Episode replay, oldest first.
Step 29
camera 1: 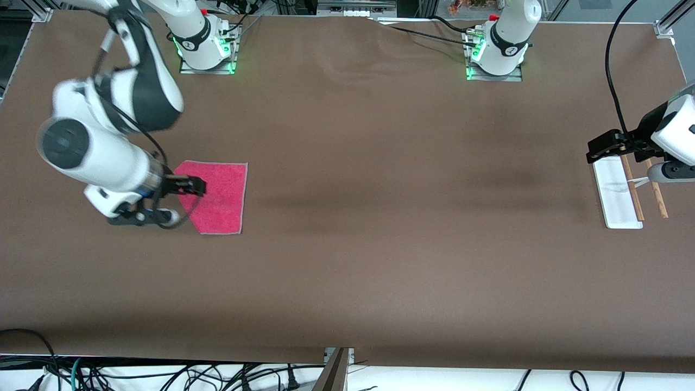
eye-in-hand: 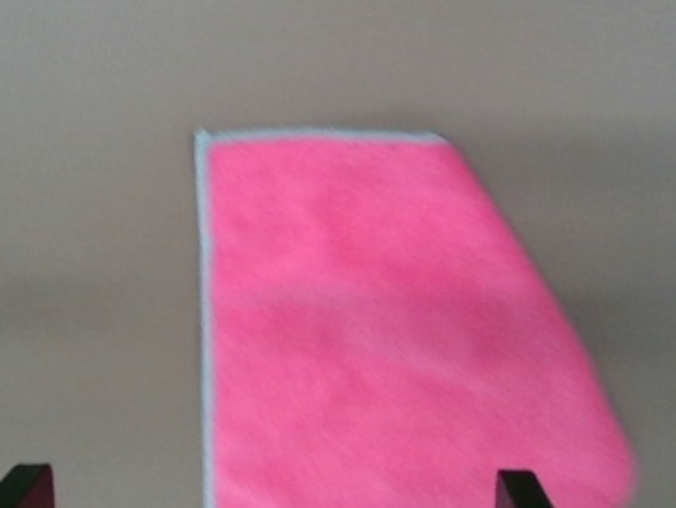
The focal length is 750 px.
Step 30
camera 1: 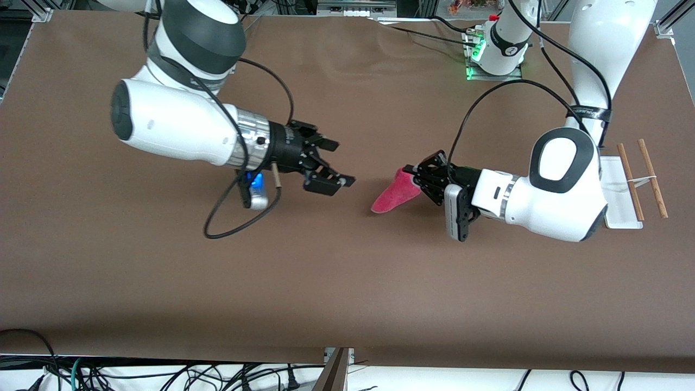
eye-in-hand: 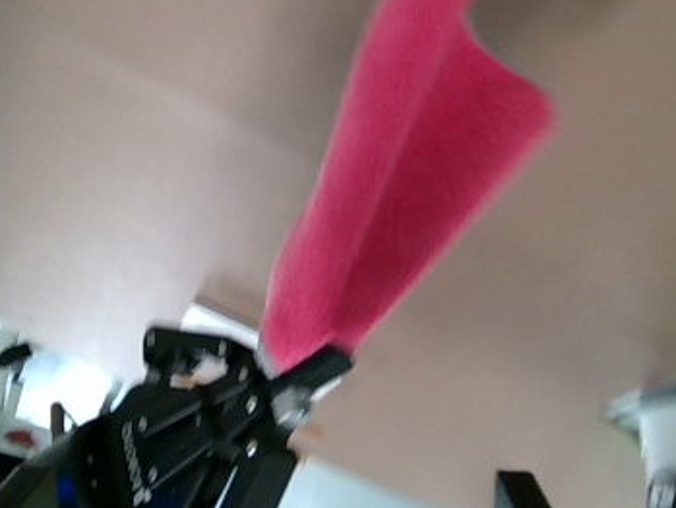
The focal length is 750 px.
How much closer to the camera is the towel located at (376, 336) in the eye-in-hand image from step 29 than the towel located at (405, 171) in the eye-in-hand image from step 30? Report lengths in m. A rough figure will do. 0.07
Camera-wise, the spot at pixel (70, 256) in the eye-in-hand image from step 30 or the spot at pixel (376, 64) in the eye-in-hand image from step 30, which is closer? spot at pixel (376, 64) in the eye-in-hand image from step 30
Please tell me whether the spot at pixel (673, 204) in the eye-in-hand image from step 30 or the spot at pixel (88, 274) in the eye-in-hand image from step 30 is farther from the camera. spot at pixel (88, 274) in the eye-in-hand image from step 30
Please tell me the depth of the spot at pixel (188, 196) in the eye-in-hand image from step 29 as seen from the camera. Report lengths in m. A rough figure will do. 0.37
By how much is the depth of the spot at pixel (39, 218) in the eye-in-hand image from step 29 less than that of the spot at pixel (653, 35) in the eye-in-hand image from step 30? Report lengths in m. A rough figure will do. 0.16
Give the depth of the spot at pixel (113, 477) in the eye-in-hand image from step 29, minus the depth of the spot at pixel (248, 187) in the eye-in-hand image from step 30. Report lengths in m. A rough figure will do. -0.39
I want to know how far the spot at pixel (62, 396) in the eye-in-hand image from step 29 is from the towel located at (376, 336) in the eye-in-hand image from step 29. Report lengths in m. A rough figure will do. 0.17
